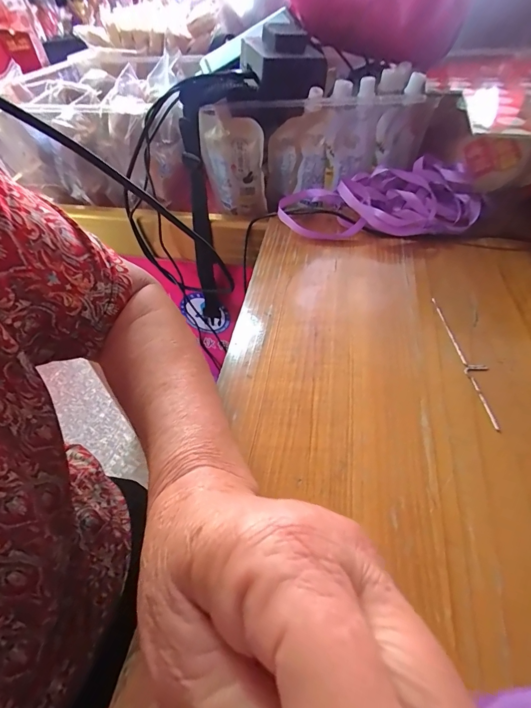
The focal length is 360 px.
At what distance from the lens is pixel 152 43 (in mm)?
640

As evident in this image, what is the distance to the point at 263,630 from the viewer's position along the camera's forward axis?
0.250ft

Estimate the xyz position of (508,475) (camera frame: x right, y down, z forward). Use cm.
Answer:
(13.8, 6.8, 20.5)

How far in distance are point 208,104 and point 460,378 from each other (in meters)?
0.38

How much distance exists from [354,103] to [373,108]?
2.1 centimetres

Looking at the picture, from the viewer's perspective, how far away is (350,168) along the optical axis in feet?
1.46

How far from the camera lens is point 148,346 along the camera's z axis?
9.12 inches

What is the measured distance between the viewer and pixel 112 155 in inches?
19.33

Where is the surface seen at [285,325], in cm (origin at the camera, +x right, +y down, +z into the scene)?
(1.7, -2.3, 29.7)

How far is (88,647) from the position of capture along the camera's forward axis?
10.98 inches

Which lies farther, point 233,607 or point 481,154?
point 481,154

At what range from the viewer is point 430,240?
35.5cm

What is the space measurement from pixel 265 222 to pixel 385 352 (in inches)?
10.16

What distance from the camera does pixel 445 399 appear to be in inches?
9.29

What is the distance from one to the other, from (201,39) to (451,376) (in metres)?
0.74

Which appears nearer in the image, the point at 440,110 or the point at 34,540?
the point at 34,540

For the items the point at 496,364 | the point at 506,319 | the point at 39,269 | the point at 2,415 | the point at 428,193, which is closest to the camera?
the point at 39,269

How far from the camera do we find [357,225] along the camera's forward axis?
1.233ft

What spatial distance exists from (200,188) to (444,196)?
285 mm

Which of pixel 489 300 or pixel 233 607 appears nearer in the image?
pixel 233 607

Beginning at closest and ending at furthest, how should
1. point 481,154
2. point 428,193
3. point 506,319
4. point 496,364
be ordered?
point 496,364
point 506,319
point 428,193
point 481,154

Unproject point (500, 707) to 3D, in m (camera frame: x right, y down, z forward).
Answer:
(0.090, 0.136, 0.139)

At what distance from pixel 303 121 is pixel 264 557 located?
46.3cm
